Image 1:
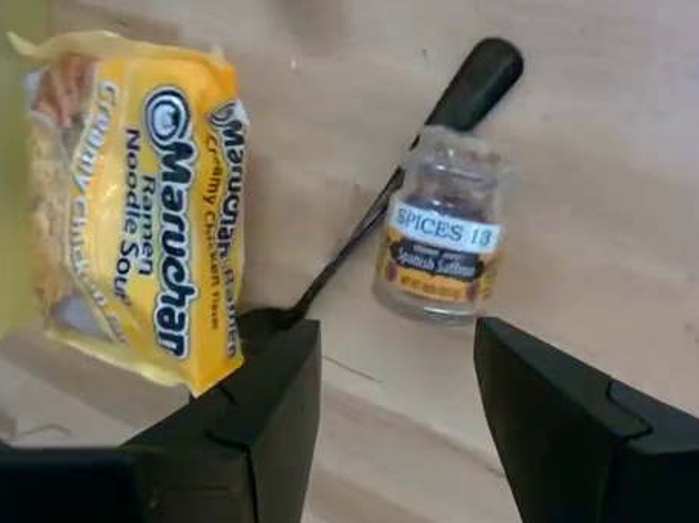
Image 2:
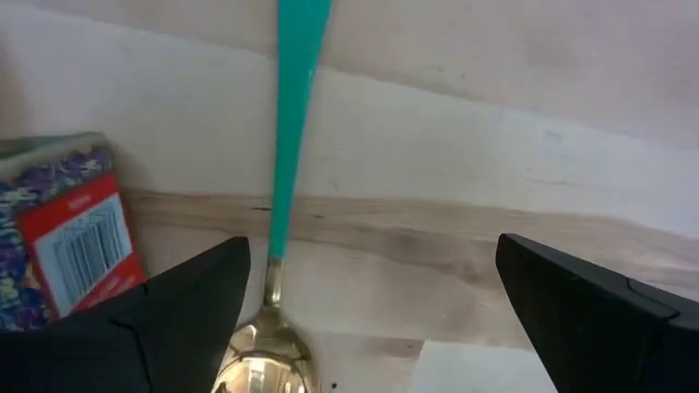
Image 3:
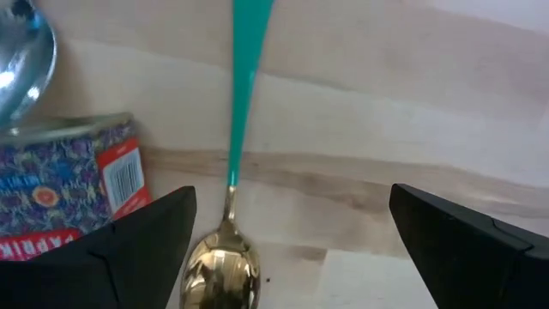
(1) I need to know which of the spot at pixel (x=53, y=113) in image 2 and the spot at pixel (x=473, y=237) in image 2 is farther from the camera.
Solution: The spot at pixel (x=473, y=237) in image 2 lies farther out.
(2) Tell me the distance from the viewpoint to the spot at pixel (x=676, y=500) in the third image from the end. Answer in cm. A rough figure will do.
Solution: Estimated at 5 cm.
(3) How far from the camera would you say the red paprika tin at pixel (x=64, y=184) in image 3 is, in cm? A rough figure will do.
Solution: Estimated at 10 cm.
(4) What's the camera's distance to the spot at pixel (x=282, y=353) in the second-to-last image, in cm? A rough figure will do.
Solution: Maybe 13 cm.
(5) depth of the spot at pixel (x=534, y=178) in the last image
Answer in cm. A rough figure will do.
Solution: Approximately 15 cm.
